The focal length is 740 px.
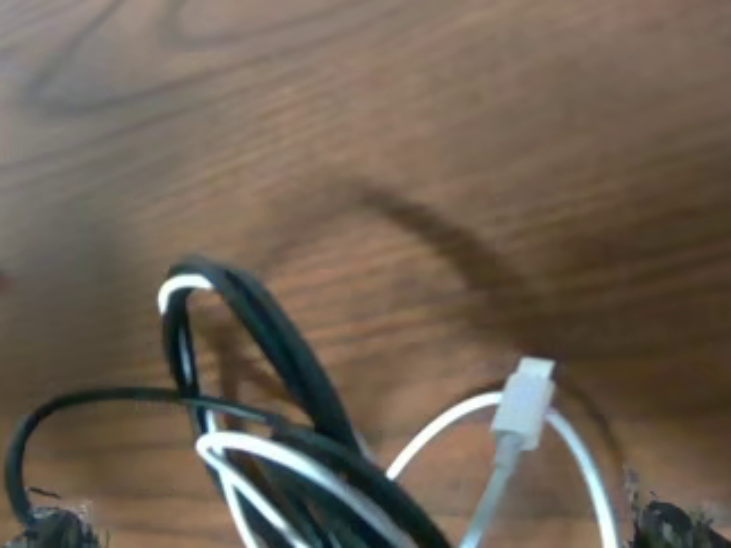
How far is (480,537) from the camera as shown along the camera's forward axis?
191 mm

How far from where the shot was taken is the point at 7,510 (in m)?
0.28

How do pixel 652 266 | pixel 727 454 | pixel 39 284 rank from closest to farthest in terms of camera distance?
pixel 727 454, pixel 652 266, pixel 39 284

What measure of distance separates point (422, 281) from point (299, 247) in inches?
1.94

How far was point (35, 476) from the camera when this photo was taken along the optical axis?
0.28m

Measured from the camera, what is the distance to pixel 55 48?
36.8cm

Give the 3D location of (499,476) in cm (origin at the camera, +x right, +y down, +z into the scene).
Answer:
(3.4, 5.2, 18.8)

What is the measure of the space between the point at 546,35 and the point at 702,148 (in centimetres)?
6.2

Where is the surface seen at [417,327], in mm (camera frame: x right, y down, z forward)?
(15, 16, 220)

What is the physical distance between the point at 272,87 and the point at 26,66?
0.566ft

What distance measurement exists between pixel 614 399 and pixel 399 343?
2.53 inches

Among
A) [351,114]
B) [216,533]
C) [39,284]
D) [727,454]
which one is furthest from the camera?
[39,284]

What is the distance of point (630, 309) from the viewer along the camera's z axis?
191 millimetres

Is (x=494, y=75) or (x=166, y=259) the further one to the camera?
(x=166, y=259)

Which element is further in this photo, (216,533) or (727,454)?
(216,533)

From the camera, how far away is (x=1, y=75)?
388 mm

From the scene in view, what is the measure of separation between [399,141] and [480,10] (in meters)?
0.05

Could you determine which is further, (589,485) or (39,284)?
(39,284)

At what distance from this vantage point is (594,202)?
20.5cm

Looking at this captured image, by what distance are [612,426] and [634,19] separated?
0.383 feet

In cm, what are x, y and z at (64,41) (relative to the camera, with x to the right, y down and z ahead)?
(-14.9, -11.5, 36.5)

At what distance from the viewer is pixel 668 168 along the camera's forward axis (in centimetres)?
19.8

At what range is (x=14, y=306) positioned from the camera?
322 mm
